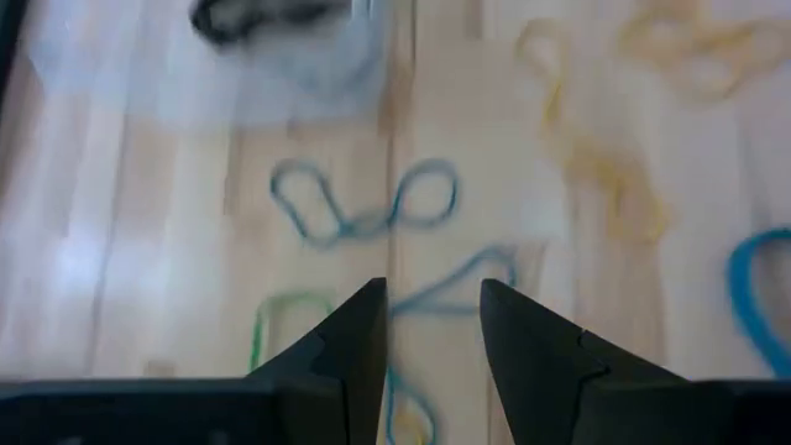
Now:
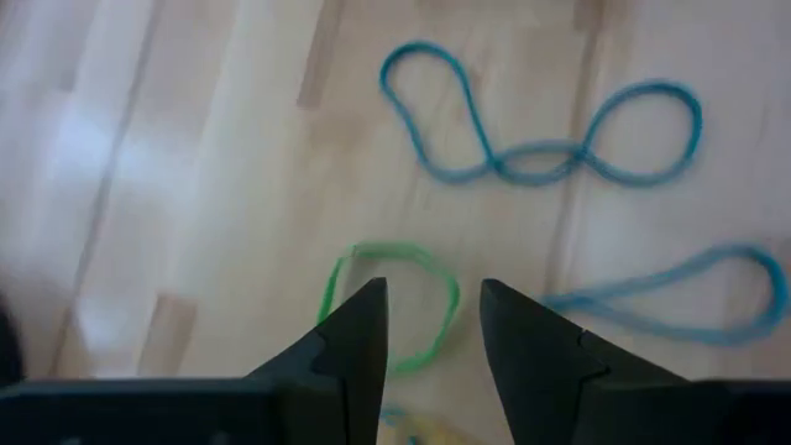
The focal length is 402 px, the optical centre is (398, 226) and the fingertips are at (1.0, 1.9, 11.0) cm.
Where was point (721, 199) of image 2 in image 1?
[474, 226]
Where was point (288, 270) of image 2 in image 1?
[229, 326]
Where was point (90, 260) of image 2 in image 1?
[96, 344]
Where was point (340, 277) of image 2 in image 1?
[265, 323]
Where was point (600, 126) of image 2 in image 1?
[402, 194]
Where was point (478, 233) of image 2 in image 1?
[343, 274]
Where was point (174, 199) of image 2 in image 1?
[151, 287]
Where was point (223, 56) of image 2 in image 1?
[171, 186]
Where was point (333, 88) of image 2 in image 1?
[243, 199]
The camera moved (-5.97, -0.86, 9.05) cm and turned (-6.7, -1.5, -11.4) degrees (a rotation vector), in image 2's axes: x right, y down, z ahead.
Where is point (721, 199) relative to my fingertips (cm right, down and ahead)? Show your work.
In image 1: (474, 226)
Lens distortion: small
Without the rotation = (474, 226) rotated by (6.7, 1.5, 11.4) degrees = (488, 195)
Parallax in x = 488 - 721 = -233 px
Pixels from centre = 488 - 398 = 90 px
Depth = (focal length * move right - pixels from centre * move ahead) / parallax = (402 * (-5.97) - 90 * 9.05) / (-233) = (-2399.94 - 814.5) / (-233) = -3214.44 / (-233) = 13.8 cm
Right of the camera = (x - centre x) * depth / focal length = (721 - 398) * 13.8 / 402 = 11.1 cm
Down from the camera = (y - centre y) * depth / focal length = (199 - 226) * 13.8 / 402 = -0.9 cm
Offset = (right, down, depth) - fingertips = (11.1, -0.9, 13.8) - (1.0, 1.9, 11.0) = (10.1, -2.8, 2.8) cm
Between the fingers? no
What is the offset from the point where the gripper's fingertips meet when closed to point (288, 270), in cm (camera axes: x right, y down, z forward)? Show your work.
In image 1: (229, 326)
Lens distortion: small
Without the rotation = (229, 326) rotated by (6.7, 1.5, 11.4) degrees = (233, 244)
Parallax in x = 233 - 288 = -55 px
Pixels from centre = 233 - 398 = -165 px
Depth = (focal length * move right - pixels from centre * move ahead) / parallax = (402 * (-5.97) - (-165) * 9.05) / (-55) = (-2399.94 - (-1493.25)) / (-55) = -906.69 / (-55) = 16.5 cm
Right of the camera = (x - centre x) * depth / focal length = (288 - 398) * 16.5 / 402 = -4.5 cm
Down from the camera = (y - centre y) * depth / focal length = (270 - 226) * 16.5 / 402 = 1.8 cm
Offset = (right, down, depth) - fingertips = (-4.5, 1.8, 16.5) - (1.0, 1.9, 11.0) = (-5.5, -0.1, 5.5) cm
Between the fingers? no
